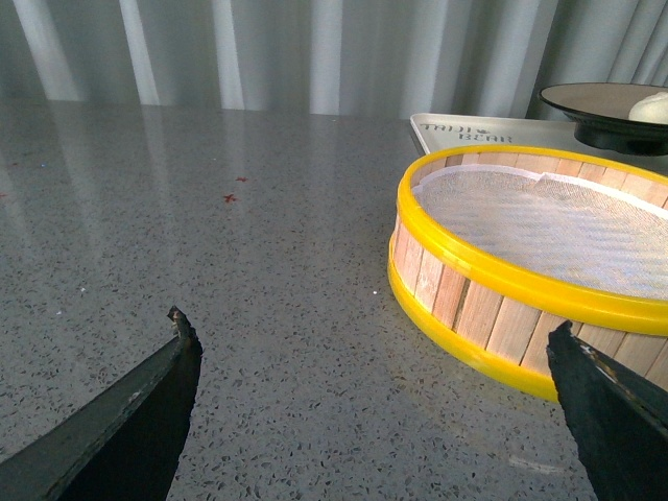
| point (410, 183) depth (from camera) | 29 cm |
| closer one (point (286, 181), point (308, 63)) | point (286, 181) |
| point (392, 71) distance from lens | 69 cm |
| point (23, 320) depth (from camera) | 25 cm |
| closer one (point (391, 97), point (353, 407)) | point (353, 407) |
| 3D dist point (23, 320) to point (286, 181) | 27 cm |
